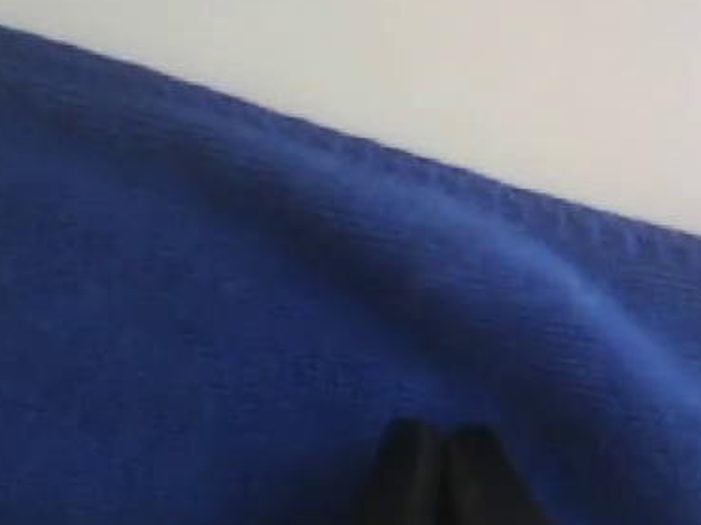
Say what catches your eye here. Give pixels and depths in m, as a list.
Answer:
- towel (118,308): 0.124 m

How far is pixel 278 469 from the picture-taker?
12.0cm

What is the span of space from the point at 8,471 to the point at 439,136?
7.2cm

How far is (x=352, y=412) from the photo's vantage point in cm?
12.1

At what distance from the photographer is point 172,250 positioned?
125mm

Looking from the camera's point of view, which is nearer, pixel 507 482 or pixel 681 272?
pixel 507 482

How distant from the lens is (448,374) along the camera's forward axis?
12.2 cm

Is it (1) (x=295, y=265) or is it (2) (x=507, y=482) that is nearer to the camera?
(2) (x=507, y=482)

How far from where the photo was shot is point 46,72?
12.8 centimetres

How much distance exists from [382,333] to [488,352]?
0.01m

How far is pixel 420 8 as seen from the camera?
0.14 m

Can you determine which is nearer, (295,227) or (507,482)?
(507,482)

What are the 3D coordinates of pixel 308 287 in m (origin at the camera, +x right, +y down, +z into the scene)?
(-0.005, 0.003, 0.123)

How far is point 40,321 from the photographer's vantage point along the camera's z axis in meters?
0.12

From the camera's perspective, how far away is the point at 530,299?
0.12 meters

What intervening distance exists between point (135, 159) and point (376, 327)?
3.9 centimetres

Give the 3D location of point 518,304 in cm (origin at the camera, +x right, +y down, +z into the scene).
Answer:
(2.2, 0.6, 11.9)

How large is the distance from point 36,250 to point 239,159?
28 mm
